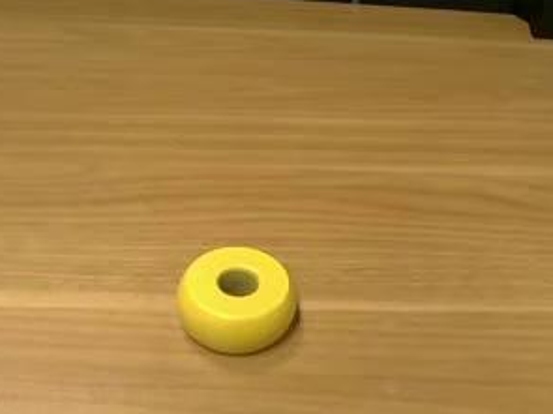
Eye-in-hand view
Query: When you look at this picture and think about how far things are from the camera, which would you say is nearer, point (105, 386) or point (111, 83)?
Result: The nearer one is point (105, 386).
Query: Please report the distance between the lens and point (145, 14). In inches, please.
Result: The depth is 21.8 inches.
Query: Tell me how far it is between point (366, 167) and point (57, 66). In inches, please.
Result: Just about 8.5 inches.
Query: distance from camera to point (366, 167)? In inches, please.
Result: Roughly 16.0 inches.
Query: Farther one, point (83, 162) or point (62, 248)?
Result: I'd go with point (83, 162).
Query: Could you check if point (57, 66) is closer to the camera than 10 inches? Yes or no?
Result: No
